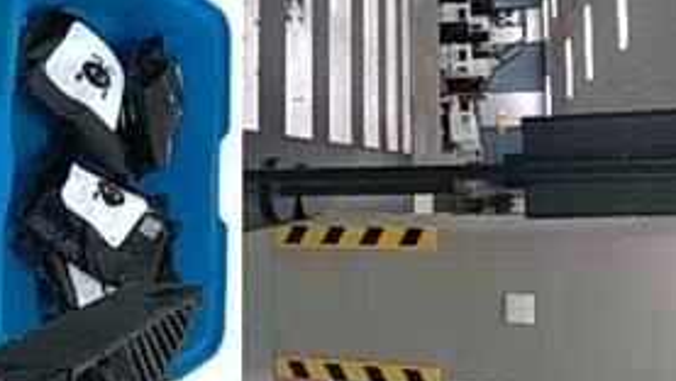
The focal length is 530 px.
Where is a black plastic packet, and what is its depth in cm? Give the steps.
Position in the image: (152, 116)
Edge pixels: (146, 173), (162, 37)
Size in pixels = sqrt((162 - 146)**2 + (173 - 37)**2) = 137 px
True size ~ 11.8 cm
Depth = focal length * true size / size in pixels = 530 * 11.8 / 137 = 45.6 cm
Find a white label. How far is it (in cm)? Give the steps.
Position in the image: (84, 69)
Edge pixels: (59, 48), (121, 95)
Size in pixels = sqrt((121 - 59)**2 + (95 - 48)**2) = 78 px
True size ~ 5.5 cm
Depth = focal length * true size / size in pixels = 530 * 5.5 / 78 = 37.4 cm
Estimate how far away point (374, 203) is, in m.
4.65
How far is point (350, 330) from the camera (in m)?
2.48
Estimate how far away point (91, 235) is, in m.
0.37
